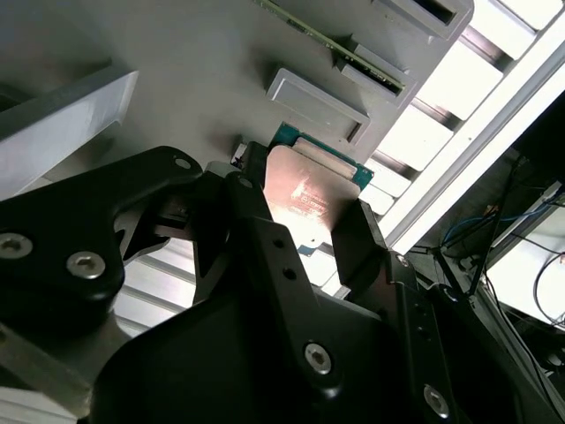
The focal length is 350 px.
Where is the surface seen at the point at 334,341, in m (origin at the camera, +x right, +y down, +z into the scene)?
(0.010, 0.025, 0.067)

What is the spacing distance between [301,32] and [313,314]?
0.508 ft

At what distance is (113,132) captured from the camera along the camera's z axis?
0.211m

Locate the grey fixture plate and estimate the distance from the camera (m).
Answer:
(202,79), 0.193 m

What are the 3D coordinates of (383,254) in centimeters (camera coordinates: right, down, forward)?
(3.6, 1.6, 12.2)

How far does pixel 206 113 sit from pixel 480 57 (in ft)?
0.514

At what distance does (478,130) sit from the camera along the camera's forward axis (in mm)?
214

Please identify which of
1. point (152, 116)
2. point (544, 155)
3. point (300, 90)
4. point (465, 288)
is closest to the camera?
point (300, 90)

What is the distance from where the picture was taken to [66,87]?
145 mm

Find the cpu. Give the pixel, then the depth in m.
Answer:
(309,190), 0.145 m

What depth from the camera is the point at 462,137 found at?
8.51 inches

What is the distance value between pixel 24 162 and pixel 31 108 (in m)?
0.020

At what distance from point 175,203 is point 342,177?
70 mm

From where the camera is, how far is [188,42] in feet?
0.601

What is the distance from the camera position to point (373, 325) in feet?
0.283

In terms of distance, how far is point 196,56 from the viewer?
0.613 ft

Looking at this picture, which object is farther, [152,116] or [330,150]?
[152,116]

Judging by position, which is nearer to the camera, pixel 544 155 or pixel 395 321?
pixel 395 321

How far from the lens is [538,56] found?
191mm
